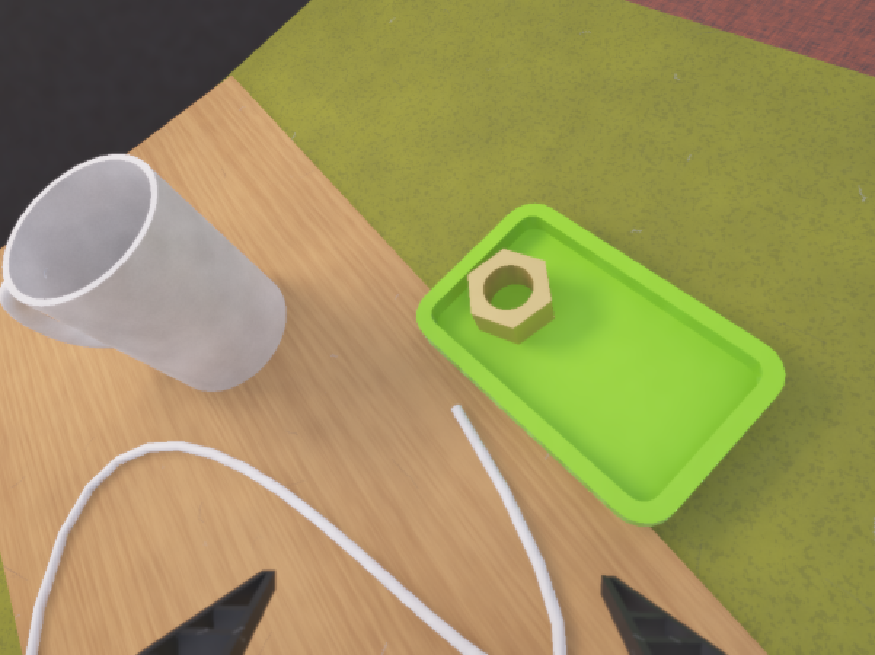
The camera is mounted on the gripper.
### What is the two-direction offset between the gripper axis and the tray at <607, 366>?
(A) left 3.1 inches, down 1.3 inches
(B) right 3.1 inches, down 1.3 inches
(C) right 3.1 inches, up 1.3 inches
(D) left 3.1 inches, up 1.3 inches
(C)

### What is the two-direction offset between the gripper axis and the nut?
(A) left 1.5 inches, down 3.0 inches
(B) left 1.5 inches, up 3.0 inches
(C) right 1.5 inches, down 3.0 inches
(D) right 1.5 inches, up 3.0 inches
(D)

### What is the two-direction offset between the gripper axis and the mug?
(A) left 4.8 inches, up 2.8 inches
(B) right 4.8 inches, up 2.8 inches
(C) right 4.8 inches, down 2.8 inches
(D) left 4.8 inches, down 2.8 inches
(A)

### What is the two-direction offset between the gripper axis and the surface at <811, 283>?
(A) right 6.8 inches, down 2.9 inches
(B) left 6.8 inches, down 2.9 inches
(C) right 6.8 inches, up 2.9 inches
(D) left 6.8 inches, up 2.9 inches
(C)

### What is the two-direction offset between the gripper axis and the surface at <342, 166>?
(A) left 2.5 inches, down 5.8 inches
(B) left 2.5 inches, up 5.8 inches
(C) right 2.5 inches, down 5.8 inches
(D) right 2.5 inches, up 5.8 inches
(B)

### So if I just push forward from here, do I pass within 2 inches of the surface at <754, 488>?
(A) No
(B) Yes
(A)

